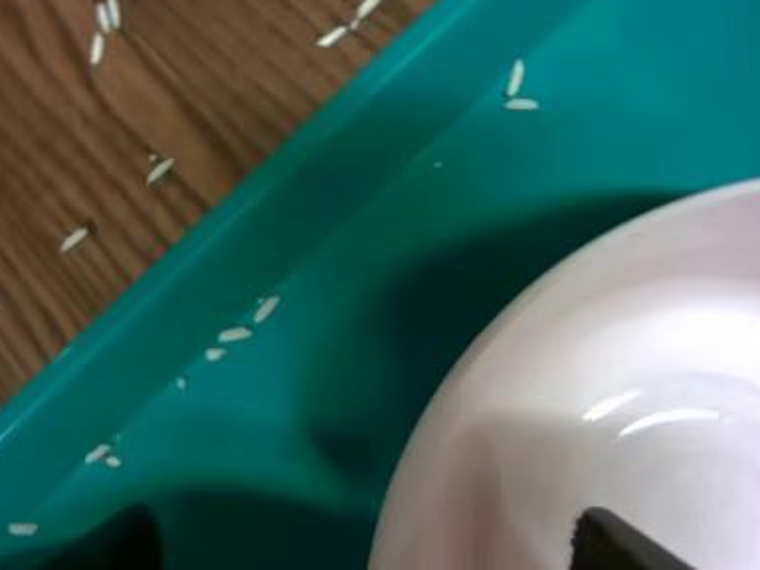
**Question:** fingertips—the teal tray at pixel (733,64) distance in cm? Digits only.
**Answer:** 11.4

